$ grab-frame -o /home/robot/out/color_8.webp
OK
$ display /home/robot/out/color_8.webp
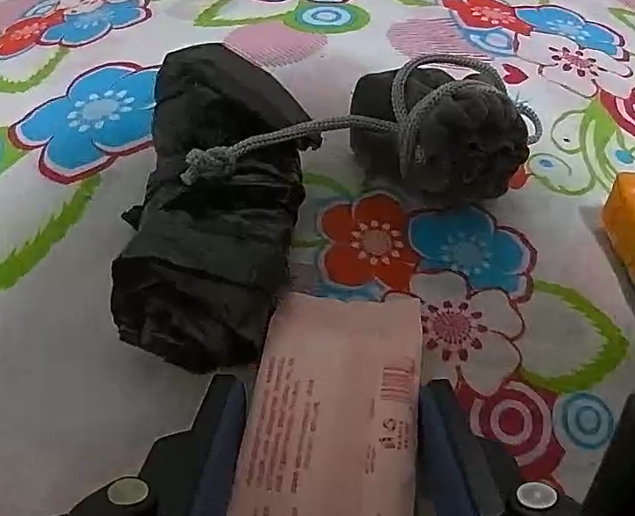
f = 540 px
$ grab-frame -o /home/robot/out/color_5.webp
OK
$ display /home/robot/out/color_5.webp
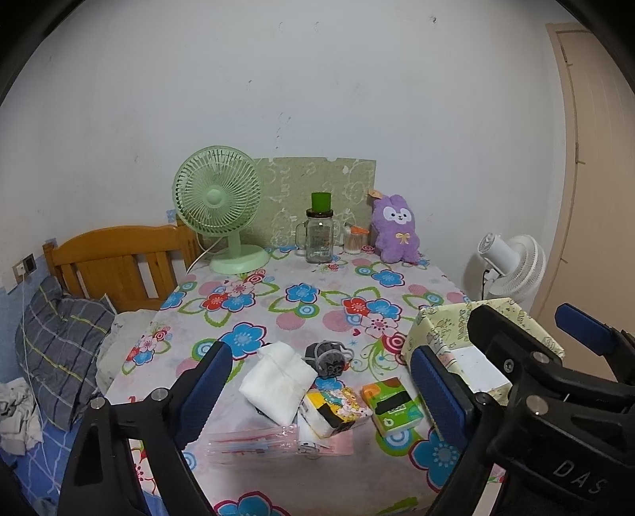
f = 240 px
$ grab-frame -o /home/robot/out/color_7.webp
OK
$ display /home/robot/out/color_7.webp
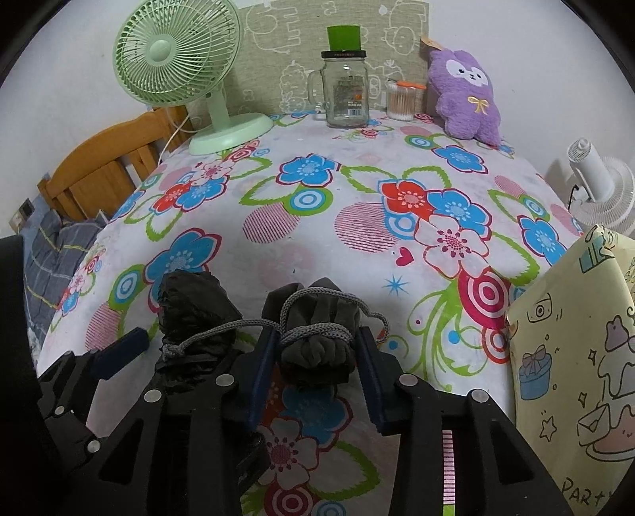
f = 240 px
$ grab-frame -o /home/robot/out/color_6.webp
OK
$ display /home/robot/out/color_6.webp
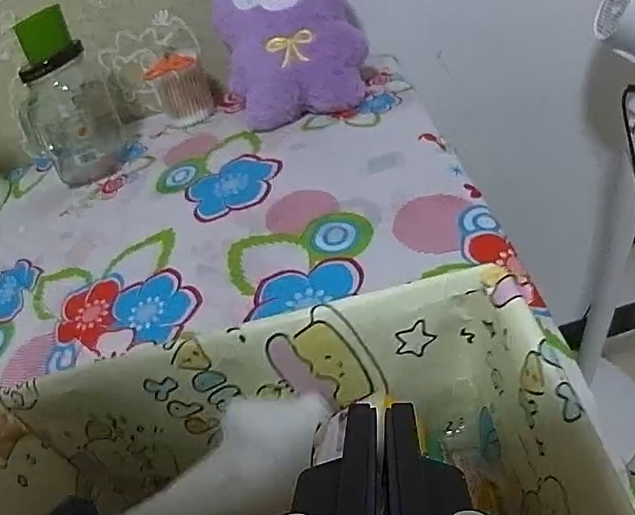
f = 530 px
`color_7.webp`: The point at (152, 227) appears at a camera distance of 243 mm.
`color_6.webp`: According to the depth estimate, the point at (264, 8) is 468 mm from the camera.
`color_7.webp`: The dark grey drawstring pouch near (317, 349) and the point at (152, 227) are 257 mm apart.
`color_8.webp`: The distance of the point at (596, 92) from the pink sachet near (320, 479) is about 226 mm.
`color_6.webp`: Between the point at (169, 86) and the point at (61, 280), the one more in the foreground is the point at (61, 280).
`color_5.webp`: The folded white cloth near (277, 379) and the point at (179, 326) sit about 270 mm from each other.
